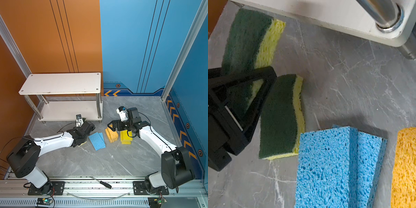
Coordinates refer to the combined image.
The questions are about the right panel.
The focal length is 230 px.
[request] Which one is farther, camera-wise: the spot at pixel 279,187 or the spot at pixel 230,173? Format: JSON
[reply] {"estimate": "spot at pixel 230,173"}
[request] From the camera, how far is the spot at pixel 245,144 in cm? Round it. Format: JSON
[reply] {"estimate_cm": 24}
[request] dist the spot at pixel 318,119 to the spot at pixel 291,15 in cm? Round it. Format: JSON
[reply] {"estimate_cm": 14}
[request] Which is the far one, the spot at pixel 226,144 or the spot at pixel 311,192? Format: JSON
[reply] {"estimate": "spot at pixel 311,192"}
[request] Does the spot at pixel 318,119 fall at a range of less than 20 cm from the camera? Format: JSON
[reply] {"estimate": false}
